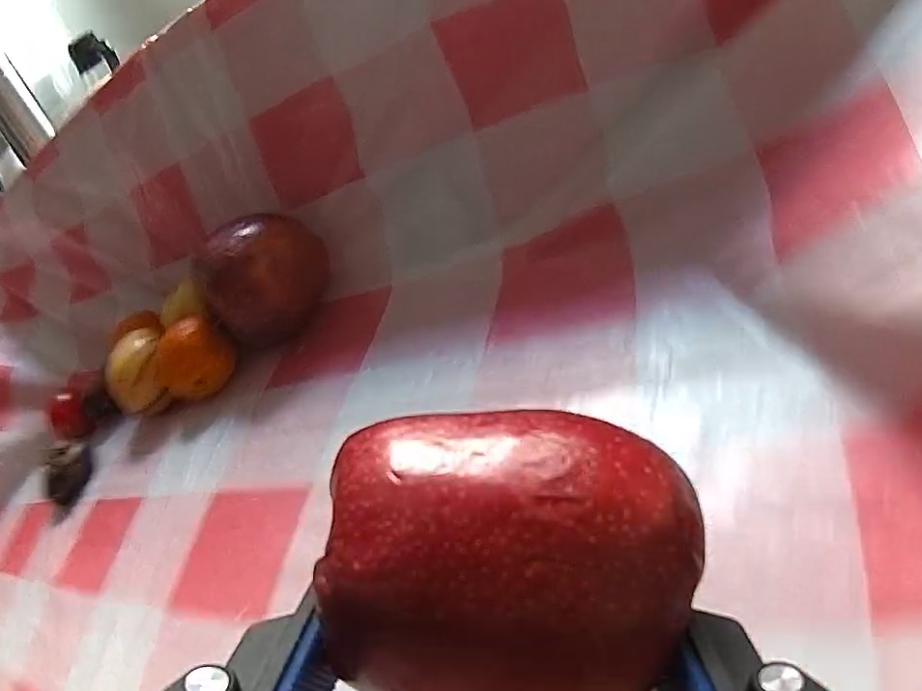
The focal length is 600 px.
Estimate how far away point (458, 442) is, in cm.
9.4
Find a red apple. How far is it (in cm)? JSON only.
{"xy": [512, 566], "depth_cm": 8.2}
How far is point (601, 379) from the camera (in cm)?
18.4
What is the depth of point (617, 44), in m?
0.198
